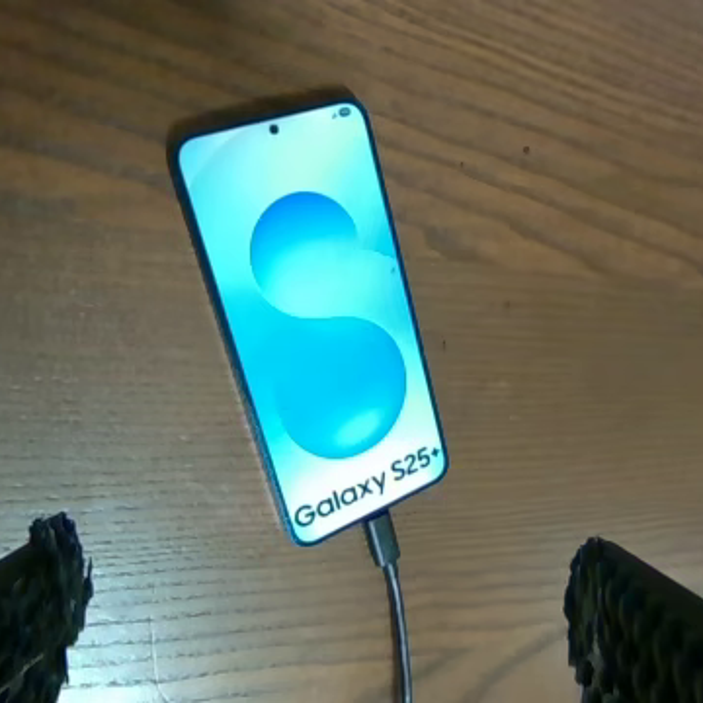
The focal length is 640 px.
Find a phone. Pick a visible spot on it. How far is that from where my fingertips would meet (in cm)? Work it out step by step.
Where the fingertips would meet: at (321, 576), depth ≈ 9.5 cm
Phone: at (276, 172), depth ≈ 21.9 cm
Forward = object depth - fingertip depth = 21.9 - 9.5 = 12.4 cm
Right of the fingertips ≈ -1.7 cm
Down from the fingertips ≈ -9.6 cm
Straight-line distance = √(forward² + right² + down²) = √(12.4² + (-1.7)² + (-9.6)²) = 15.8 cm
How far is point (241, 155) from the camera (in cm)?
21.4
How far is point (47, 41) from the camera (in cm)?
19.2
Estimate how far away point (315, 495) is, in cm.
24.2
